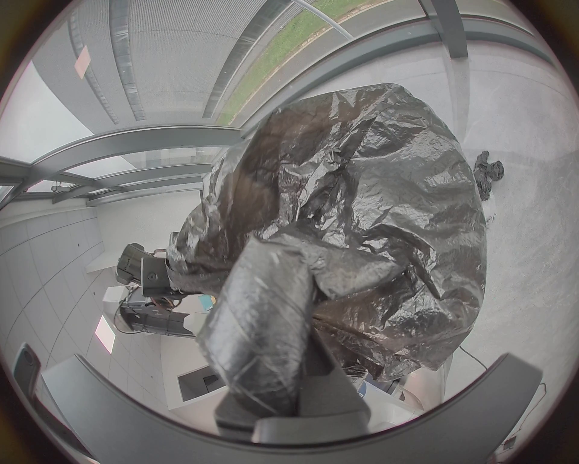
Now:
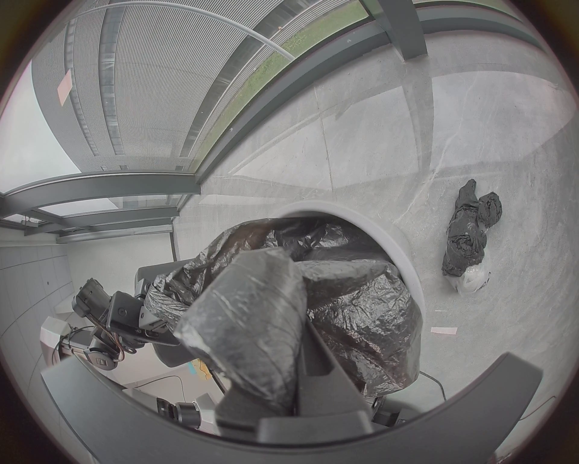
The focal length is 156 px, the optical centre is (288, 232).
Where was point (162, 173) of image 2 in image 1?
[208, 126]
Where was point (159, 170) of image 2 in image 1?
[206, 123]
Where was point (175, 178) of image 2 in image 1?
[221, 131]
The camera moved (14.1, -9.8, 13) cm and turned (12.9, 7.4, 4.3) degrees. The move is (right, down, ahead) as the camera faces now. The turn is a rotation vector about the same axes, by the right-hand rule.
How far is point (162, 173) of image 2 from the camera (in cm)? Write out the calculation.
In image 1: (208, 126)
Lens distortion: too large to triangulate
Depth ≈ 95.4 cm
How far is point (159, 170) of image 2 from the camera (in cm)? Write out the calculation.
In image 1: (206, 123)
Lens distortion: too large to triangulate
Depth ≈ 88.7 cm
